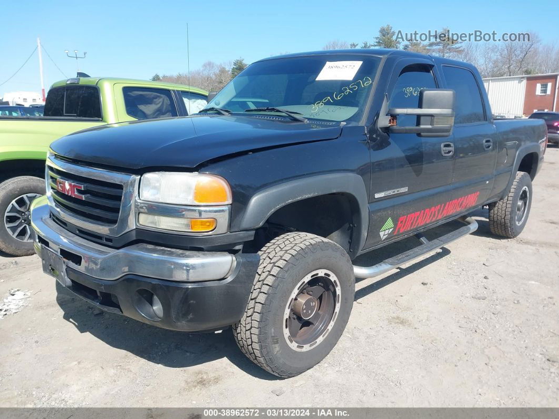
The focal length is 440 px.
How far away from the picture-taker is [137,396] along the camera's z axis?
247cm

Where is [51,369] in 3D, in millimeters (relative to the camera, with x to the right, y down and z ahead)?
(-1403, 983, 2723)

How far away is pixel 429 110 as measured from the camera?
2906 millimetres

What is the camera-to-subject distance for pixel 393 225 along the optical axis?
329cm

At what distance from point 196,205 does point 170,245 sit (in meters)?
0.25

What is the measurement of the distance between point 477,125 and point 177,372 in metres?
3.51

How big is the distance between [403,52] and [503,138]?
6.04ft

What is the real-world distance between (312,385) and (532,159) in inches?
181

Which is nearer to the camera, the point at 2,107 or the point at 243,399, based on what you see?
the point at 243,399

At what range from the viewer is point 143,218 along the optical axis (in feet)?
7.24

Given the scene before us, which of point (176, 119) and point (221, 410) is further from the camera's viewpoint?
point (176, 119)

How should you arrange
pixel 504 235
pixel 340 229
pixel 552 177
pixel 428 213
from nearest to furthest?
pixel 340 229, pixel 428 213, pixel 504 235, pixel 552 177

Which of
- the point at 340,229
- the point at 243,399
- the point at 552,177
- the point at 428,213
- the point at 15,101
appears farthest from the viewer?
the point at 15,101

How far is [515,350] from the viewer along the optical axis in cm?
300

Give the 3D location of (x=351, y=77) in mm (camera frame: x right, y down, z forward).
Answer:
(522, -956, 3209)

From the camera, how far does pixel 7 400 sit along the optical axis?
2.43 meters

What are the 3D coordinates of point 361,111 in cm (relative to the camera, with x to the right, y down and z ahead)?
(56, -67, 302)

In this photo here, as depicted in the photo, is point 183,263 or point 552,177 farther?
point 552,177

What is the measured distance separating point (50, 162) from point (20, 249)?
2088mm

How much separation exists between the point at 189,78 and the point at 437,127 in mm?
2907

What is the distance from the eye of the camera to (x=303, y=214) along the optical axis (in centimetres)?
298

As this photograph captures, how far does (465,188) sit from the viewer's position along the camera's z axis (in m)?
4.09

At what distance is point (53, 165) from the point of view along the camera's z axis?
2842mm
